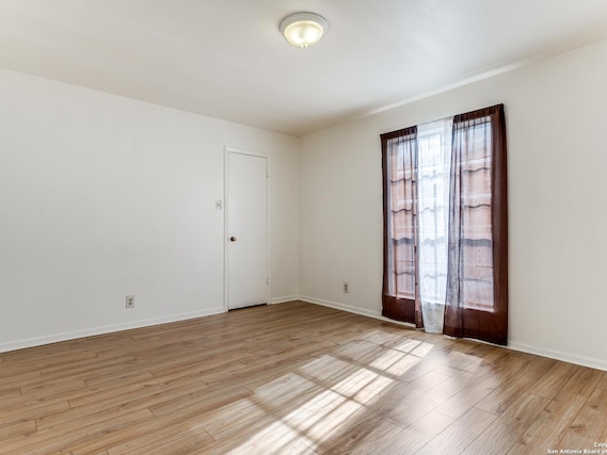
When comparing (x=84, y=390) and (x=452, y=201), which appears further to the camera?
(x=452, y=201)

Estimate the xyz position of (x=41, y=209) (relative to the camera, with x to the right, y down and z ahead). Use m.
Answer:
(-2.60, -0.18, 3.35)

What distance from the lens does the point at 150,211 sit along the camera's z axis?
13.4 feet

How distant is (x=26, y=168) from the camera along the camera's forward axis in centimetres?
328

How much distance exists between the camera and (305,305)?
5.15 metres

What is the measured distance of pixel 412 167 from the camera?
3962mm

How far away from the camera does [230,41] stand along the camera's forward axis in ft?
8.96

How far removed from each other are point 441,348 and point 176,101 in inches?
154

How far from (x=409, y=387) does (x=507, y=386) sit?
69 centimetres

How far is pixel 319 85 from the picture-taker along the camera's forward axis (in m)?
3.61

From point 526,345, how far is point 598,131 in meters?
1.91

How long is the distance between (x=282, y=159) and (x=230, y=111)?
50.0 inches

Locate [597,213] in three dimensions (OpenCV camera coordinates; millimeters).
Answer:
(2359, -112, 2791)

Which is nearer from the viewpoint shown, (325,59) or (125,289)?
(325,59)

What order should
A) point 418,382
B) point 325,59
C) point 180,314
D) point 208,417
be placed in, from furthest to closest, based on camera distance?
point 180,314 > point 325,59 > point 418,382 > point 208,417

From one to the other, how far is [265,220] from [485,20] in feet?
11.7

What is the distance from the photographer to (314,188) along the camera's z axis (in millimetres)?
5320

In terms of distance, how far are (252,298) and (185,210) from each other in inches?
63.9

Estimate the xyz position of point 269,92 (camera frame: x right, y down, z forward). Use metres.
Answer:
(-0.38, -1.49, 3.76)

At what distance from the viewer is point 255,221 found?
508 centimetres

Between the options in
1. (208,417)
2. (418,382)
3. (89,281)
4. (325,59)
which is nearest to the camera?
(208,417)

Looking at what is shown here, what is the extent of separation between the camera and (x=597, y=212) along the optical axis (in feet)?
9.16

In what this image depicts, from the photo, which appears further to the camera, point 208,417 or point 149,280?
point 149,280
